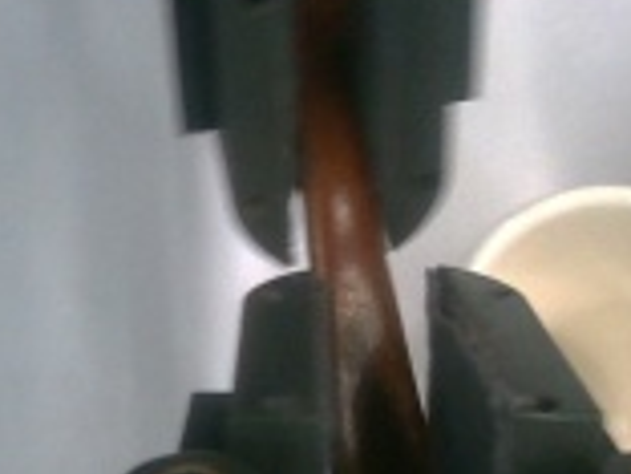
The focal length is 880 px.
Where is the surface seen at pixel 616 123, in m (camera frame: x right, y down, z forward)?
(0.081, -0.030, 0.242)

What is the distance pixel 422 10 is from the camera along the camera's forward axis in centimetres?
10.9

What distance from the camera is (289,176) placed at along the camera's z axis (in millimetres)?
114

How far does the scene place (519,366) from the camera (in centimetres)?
7.8

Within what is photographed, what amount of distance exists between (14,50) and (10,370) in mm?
85

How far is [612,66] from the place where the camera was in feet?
0.818

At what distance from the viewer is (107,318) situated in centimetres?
20.5

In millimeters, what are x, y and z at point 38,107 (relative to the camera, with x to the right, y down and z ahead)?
(-70, -33, 224)

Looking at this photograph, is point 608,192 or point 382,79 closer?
point 382,79

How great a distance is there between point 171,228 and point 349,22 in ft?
0.340

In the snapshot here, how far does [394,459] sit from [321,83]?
0.058 meters

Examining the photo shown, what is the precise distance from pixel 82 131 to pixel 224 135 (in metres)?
0.122

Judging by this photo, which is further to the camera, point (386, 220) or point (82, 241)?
point (82, 241)

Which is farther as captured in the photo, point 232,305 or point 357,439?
point 232,305

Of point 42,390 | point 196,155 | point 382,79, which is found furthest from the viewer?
point 196,155

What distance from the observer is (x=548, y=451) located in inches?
2.78

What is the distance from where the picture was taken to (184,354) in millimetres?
204

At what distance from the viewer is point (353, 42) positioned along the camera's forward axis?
0.122 meters

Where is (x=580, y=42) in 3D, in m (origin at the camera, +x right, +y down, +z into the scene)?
(0.074, -0.054, 0.251)

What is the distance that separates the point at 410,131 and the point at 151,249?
0.361 feet

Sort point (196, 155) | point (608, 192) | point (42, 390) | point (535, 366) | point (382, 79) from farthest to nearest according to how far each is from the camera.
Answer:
point (196, 155) → point (42, 390) → point (608, 192) → point (382, 79) → point (535, 366)

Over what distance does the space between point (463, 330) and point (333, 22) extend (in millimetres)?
60

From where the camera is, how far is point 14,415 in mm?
194
